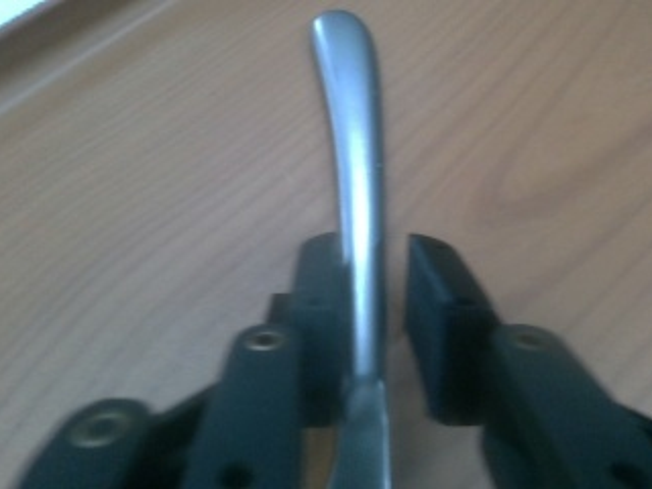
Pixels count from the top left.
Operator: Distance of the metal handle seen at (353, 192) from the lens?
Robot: Around 0.107 m.
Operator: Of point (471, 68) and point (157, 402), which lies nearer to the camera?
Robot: Point (157, 402), by the look of it.
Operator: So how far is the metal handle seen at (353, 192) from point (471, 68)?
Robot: Straight line: 0.064 m.
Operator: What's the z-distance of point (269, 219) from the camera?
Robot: Looks like 0.118 m.
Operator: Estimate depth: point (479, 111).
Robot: Point (479, 111) sits about 0.132 m away.
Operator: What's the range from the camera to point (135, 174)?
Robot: 0.118 m from the camera.
